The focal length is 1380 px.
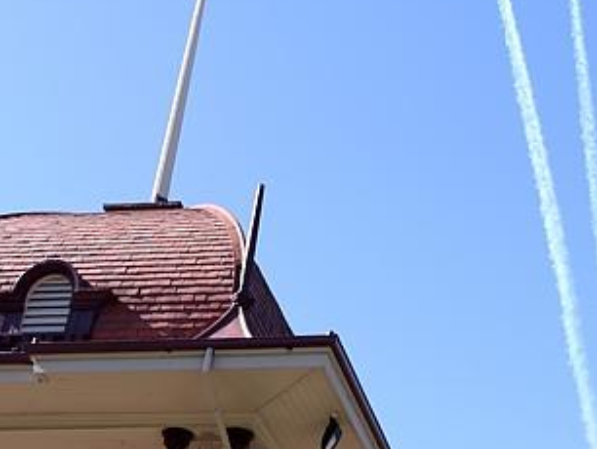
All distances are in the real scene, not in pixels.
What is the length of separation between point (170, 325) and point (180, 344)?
1527 mm

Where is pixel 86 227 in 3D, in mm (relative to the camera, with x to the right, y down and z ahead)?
(-3296, 51, 21355)

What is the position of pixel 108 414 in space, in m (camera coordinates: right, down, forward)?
(-2.56, 2.56, 18.63)

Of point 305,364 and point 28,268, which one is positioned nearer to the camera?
point 305,364

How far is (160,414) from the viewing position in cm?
1833

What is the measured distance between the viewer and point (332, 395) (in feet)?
56.3

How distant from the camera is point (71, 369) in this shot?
691 inches

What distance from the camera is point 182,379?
57.3 feet

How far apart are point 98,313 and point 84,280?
743 mm

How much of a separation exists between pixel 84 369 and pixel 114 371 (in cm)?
40

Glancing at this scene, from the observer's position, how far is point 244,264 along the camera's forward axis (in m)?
19.0

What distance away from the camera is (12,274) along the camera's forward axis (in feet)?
66.3

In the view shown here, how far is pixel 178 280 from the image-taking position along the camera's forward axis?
63.6 ft

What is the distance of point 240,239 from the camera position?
20072 mm

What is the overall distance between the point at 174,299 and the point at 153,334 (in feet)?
2.43

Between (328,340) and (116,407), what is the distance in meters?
3.47

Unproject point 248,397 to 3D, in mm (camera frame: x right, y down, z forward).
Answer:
(-631, 2172, 17513)

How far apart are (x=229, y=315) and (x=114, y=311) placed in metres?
1.93

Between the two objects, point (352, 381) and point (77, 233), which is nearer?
point (352, 381)

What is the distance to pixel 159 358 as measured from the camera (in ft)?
56.6
